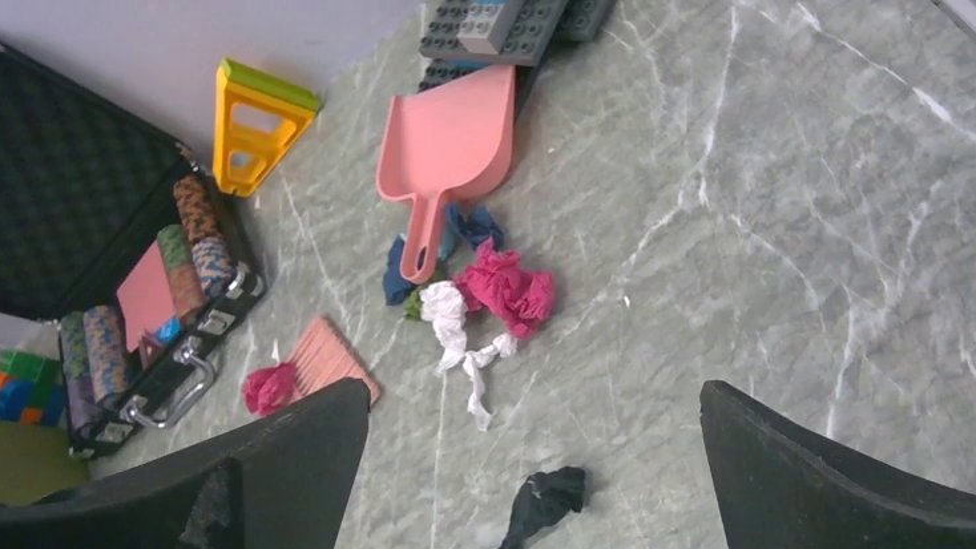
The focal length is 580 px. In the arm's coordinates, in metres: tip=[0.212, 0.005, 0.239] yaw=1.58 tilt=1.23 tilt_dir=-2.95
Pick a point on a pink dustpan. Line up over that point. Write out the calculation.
Pink dustpan: at (448, 129)
Where the gripper would land: (729, 454)
Error right in the image ~ -0.216 m
Error up in the image ~ 0.293 m
Image right, in the arm's axes = (cos(yaw), sin(yaw)) = (cos(1.58), sin(1.58)) = (-0.009, 1.000)
Image up, in the arm's axes = (-sin(yaw), cos(yaw)) = (-1.000, -0.009)
Move = error right * image right + error up * image up = -0.216 * (-0.009, 1.000) + 0.293 * (-1.000, -0.009) = (-0.291, -0.219) m
New position = tip + move = (0.212, 0.005) + (-0.291, -0.219) = (-0.079, -0.214) m
Length of the move = sqrt((-0.291)**2 + (-0.219)**2) = 0.364 m
Lined up before the move (within 0.02 m)? 0.364 >= 0.02, so no
